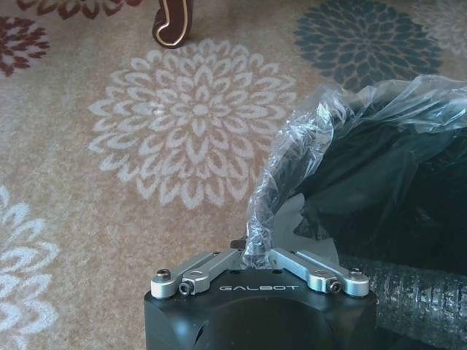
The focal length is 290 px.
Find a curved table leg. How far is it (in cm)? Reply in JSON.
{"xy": [172, 22], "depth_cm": 63.2}
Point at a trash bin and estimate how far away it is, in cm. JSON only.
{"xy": [375, 157], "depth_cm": 20.9}
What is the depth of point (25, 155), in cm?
53.4
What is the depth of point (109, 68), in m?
0.65
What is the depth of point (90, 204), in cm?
49.8
